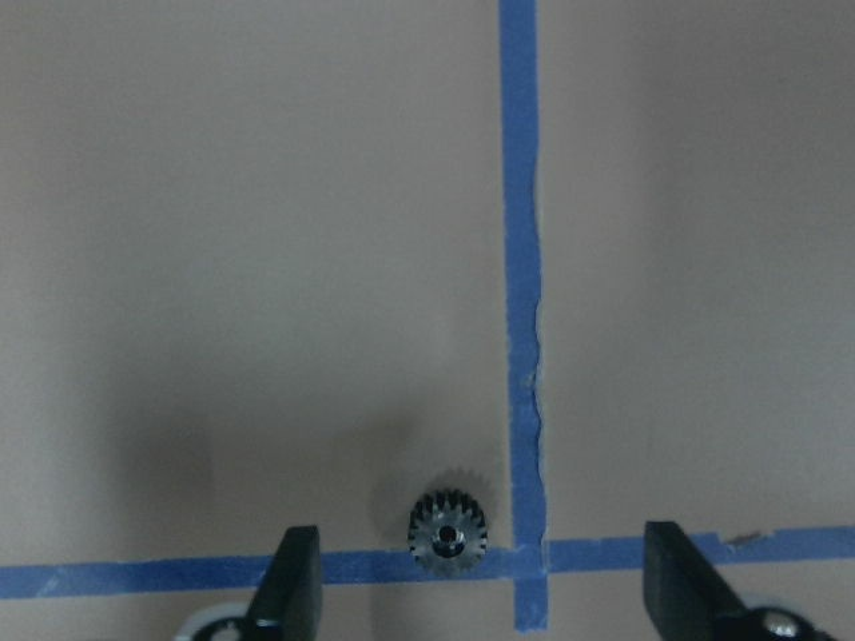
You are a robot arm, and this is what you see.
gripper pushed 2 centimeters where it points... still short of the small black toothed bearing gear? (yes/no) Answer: No.
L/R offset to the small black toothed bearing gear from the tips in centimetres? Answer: Left: 0.8 centimeters.
